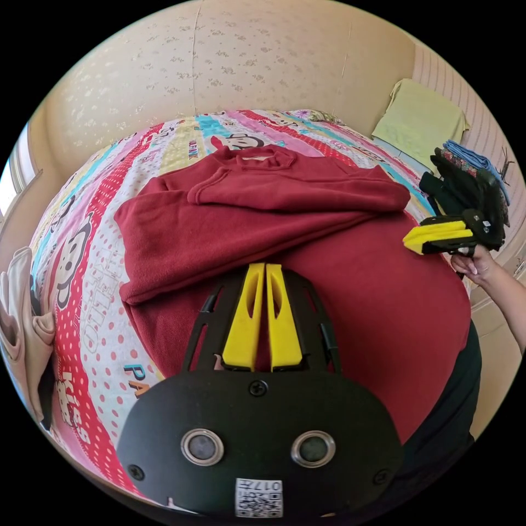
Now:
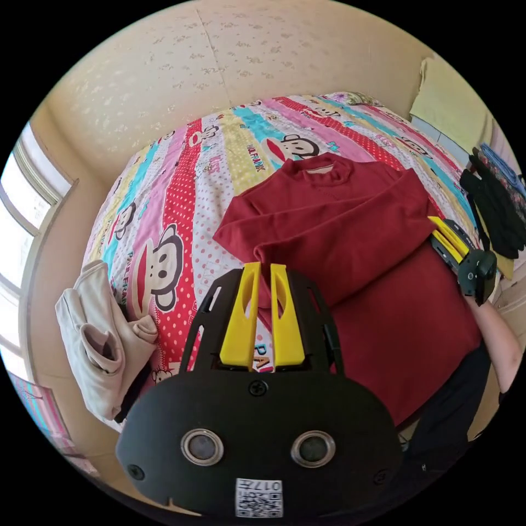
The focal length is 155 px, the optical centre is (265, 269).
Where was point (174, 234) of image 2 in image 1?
[88, 222]
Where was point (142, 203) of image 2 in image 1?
[80, 195]
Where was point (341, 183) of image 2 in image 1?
[280, 169]
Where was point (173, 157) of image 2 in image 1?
[123, 154]
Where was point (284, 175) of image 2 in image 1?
[213, 159]
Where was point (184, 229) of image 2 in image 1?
[97, 216]
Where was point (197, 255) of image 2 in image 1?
[96, 241]
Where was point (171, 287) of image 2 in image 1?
[69, 281]
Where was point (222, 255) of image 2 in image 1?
[117, 239]
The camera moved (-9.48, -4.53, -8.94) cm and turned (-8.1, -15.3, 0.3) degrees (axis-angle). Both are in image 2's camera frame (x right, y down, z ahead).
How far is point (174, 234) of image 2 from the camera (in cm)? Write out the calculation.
In image 1: (88, 222)
Lens distortion: too large to triangulate
Depth by eye ≈ 36.9 cm
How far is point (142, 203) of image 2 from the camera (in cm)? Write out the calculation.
In image 1: (80, 195)
Lens distortion: too large to triangulate
Depth by eye ≈ 49.0 cm
